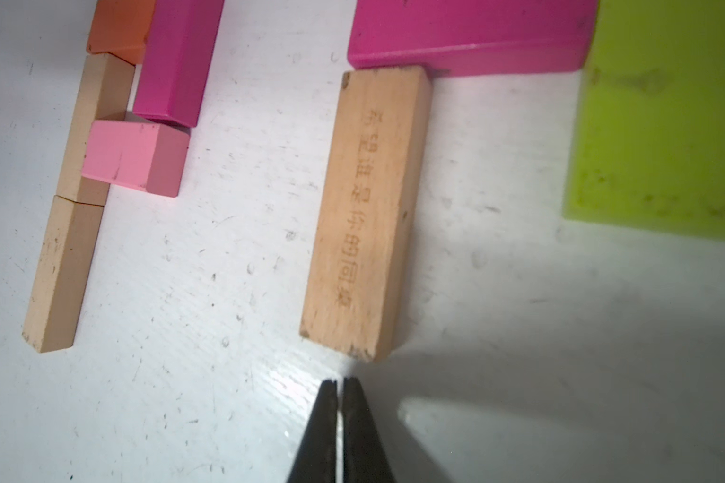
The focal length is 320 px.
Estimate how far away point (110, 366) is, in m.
0.16
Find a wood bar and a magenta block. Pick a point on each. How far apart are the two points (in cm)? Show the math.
Wood bar: pixel (364, 214), depth ≈ 8.8 cm
Magenta block: pixel (472, 8), depth ≈ 8.1 cm
Offset in the image plane ≈ 5.6 cm
Depth offset = 8.8 - 8.1 = 0.7 cm
Distance = √(offset in the image plane² + depth offset²) = √(5.6² + 0.7²) = 5.6 cm
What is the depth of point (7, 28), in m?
0.29
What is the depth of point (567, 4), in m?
0.07
